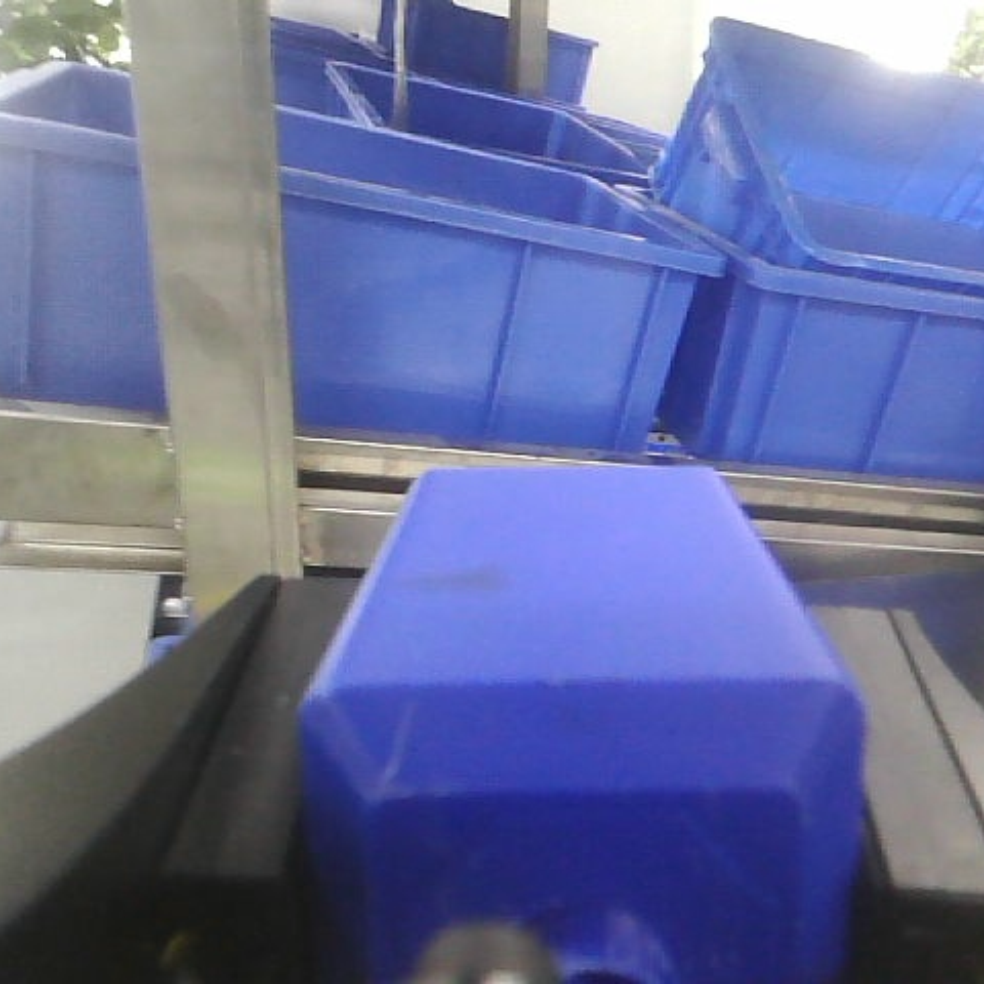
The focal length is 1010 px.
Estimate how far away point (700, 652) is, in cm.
7.9
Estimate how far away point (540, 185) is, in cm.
95.2
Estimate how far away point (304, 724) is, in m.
0.08
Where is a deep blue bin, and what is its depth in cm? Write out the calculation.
Location: (585, 718)
Edges: (302, 725), (862, 725)
Size in the image = 862 − 302 = 560 px
True size ≈ 4.1 cm
Distance = focal length × true size / size in the image = 1010 × 4.1 / 560 = 7.4 cm
